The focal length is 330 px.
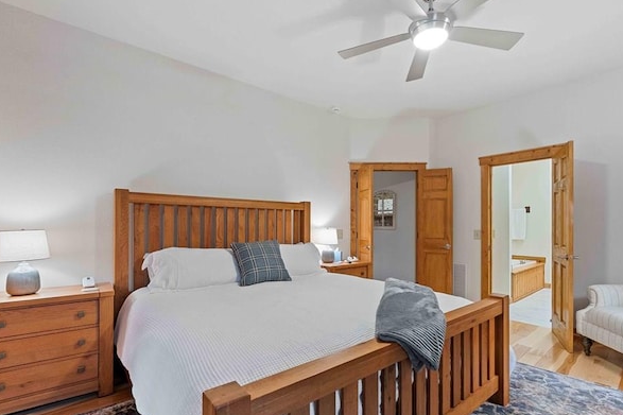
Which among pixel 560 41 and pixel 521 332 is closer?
pixel 560 41

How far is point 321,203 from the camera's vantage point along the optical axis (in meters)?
4.33

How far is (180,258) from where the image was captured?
8.63ft

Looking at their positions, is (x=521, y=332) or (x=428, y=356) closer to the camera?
(x=428, y=356)

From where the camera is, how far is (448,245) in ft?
15.0

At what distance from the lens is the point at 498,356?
2.06m

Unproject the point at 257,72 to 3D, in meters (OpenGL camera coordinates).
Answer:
(-0.54, 1.35, -3.36)

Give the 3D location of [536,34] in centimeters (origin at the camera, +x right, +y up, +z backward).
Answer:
(178, 137, -264)

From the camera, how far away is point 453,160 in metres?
4.67

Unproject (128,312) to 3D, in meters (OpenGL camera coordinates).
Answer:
(-1.26, -0.72, -2.29)

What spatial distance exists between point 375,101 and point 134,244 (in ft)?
10.2

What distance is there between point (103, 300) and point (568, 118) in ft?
15.5

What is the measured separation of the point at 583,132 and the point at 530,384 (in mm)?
2689

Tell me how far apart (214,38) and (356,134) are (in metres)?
2.52

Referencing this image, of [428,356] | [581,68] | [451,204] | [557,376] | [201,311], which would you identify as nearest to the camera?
[428,356]

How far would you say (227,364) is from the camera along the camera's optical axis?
126 cm

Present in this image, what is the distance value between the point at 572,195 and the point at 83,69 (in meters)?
4.42

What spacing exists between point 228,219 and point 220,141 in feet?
2.64

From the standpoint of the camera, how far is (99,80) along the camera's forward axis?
2773 mm

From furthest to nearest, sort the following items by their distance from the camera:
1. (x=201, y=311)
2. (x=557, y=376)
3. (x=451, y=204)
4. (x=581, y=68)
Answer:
(x=451, y=204), (x=581, y=68), (x=557, y=376), (x=201, y=311)

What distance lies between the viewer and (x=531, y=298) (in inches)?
216

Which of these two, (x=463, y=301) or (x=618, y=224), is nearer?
(x=463, y=301)

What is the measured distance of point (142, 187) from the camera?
116 inches
